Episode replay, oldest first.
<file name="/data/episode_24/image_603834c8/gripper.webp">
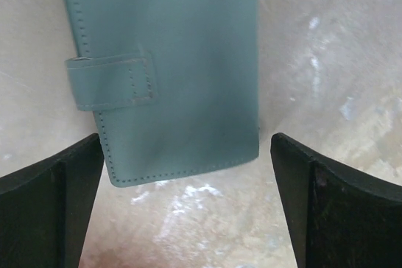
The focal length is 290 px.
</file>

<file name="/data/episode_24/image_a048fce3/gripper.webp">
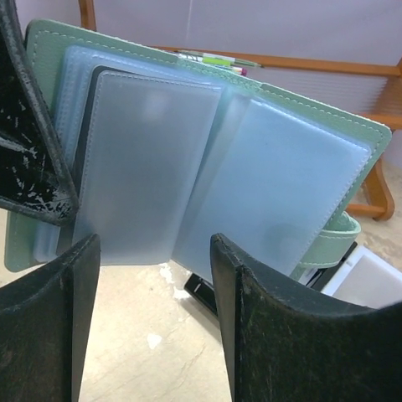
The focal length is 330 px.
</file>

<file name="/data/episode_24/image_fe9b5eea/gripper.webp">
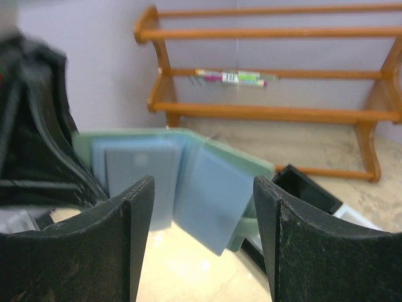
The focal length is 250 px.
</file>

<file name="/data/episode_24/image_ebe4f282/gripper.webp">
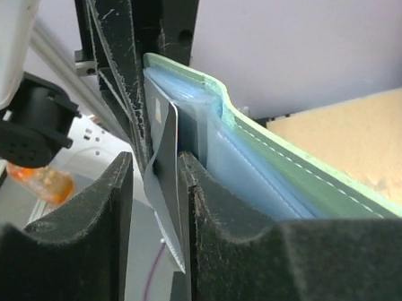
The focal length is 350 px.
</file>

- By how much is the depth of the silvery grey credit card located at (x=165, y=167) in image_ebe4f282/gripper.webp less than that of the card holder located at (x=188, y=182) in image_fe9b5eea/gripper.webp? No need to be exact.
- 0.04 m.
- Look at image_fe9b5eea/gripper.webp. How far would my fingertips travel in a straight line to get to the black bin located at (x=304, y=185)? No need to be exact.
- About 0.39 m.
